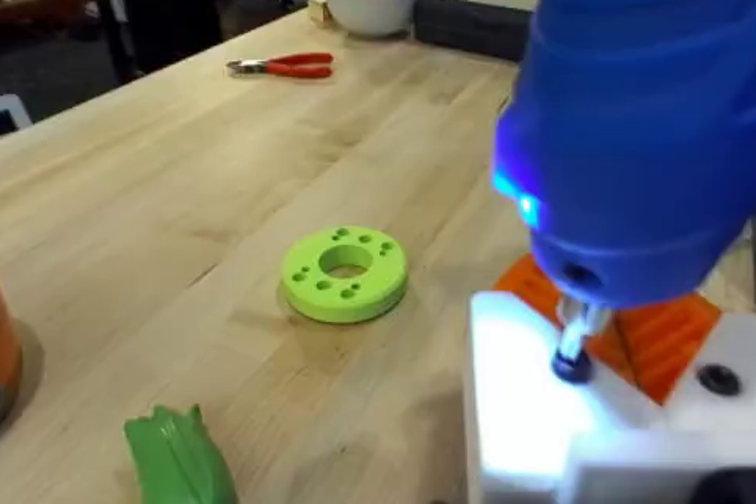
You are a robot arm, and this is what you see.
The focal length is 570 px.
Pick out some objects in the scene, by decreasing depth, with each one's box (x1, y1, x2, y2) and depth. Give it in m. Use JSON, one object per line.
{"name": "red handled pliers", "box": [226, 52, 334, 79], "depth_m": 0.756}
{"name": "green plastic object", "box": [279, 226, 408, 323], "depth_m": 0.423}
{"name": "green plastic object", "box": [124, 405, 238, 504], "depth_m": 0.269}

